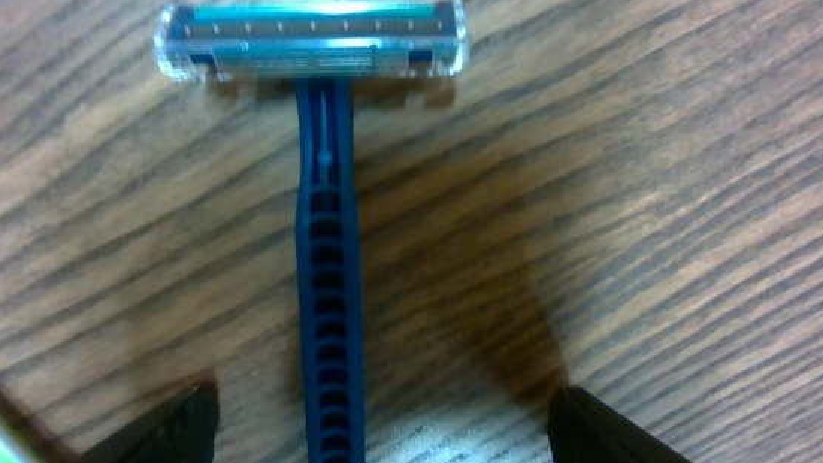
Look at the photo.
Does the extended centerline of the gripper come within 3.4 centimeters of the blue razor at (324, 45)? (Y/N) N.
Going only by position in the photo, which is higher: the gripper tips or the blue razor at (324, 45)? The blue razor at (324, 45).
